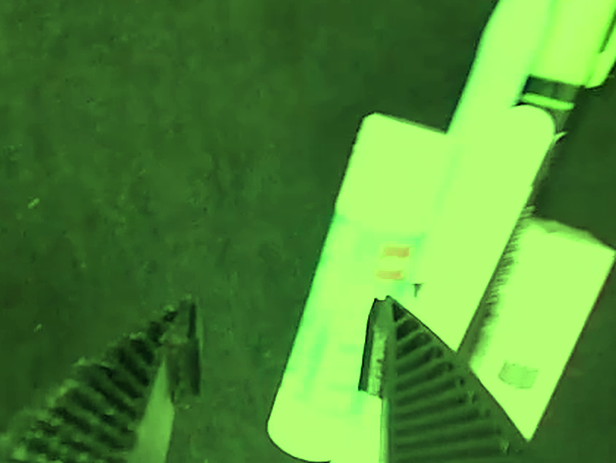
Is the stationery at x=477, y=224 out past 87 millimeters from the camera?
Yep.

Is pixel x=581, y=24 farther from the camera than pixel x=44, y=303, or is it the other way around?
Pixel x=44, y=303.

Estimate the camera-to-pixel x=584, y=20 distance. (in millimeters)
143 millimeters.

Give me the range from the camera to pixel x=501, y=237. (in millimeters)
156 millimeters.

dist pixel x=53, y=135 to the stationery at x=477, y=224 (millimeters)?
103 millimeters.

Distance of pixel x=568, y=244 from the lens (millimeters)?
152 millimeters.

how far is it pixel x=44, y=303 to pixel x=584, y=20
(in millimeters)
145 millimeters.

